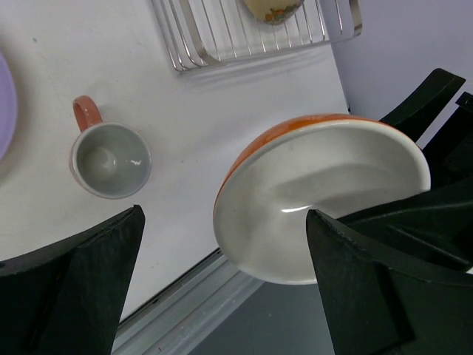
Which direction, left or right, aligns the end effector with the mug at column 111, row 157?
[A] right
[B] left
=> B
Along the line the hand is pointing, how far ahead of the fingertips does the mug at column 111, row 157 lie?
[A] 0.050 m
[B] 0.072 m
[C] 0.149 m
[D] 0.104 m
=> C
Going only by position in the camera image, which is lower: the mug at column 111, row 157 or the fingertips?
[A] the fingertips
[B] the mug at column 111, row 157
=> A
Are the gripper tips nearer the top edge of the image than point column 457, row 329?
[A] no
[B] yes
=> B
